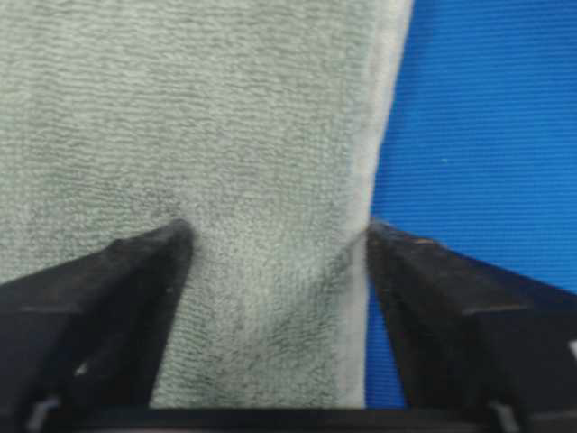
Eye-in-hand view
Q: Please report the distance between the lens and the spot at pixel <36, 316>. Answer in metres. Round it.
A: about 0.09 metres
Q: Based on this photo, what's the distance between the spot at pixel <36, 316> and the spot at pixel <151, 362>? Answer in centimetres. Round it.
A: about 4 centimetres
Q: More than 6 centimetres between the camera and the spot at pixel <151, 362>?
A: yes
